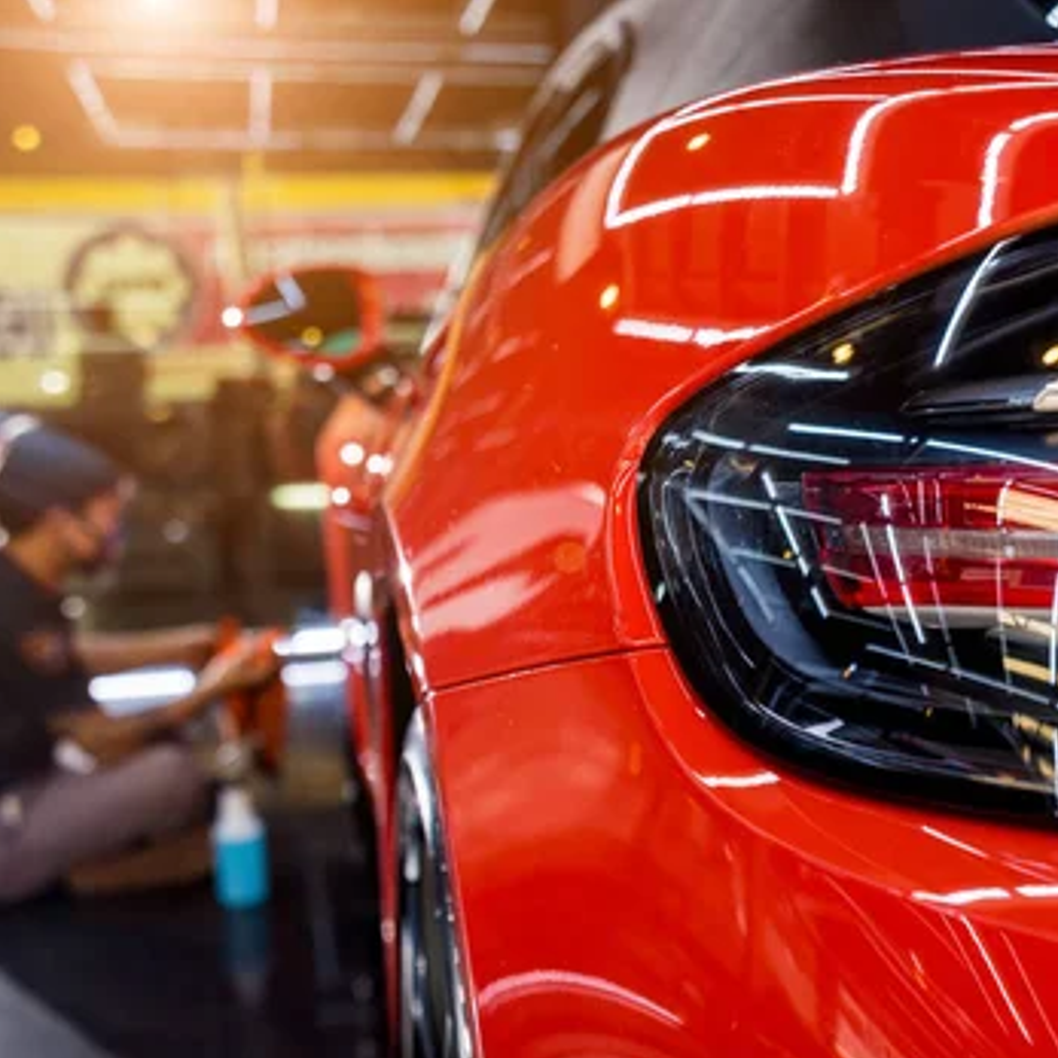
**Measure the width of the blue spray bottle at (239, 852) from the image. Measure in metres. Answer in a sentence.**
A gripper closing on the blue spray bottle at (239, 852) needs an opening of about 0.070 metres.

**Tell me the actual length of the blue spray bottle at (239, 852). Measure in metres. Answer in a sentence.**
The longest visible dimension of the blue spray bottle at (239, 852) is 0.186 metres.

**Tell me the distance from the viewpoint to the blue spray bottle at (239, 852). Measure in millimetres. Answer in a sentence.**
From the viewpoint of this photo, the blue spray bottle at (239, 852) is 3481 millimetres away.

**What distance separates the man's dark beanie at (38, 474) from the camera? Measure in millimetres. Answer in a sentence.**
The distance between the lens and the man's dark beanie at (38, 474) is 3738 millimetres.

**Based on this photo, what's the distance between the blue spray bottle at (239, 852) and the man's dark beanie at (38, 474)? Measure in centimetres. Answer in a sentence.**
Between the blue spray bottle at (239, 852) and the man's dark beanie at (38, 474), the distance is 75.3 centimetres.

